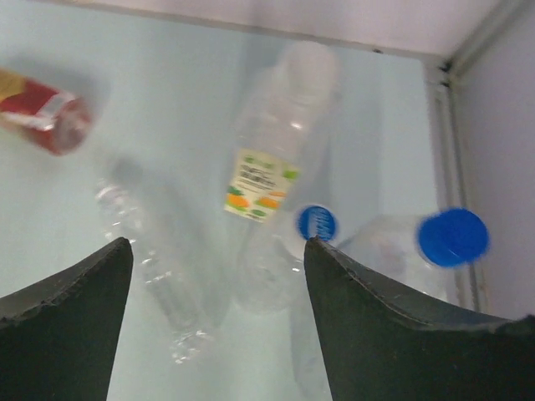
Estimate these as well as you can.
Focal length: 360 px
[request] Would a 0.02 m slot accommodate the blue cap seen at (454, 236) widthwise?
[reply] No.
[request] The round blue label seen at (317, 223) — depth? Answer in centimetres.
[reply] The depth is 20.7 cm.
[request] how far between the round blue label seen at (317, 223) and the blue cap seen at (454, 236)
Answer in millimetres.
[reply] That's roughly 70 mm.
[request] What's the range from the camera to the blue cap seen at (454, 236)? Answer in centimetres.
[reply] 18.7 cm from the camera.
